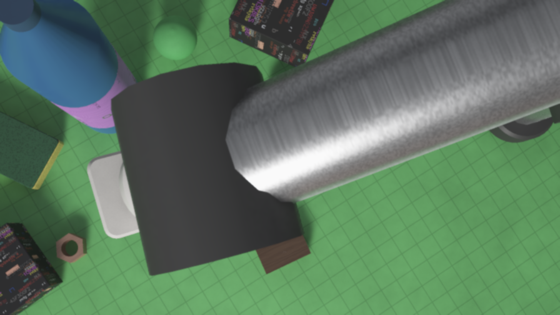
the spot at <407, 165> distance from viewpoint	735 millimetres.
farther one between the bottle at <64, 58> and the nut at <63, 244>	The nut.
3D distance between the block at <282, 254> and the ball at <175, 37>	305 millimetres.
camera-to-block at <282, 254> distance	687 millimetres.
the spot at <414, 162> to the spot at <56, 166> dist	475 millimetres.
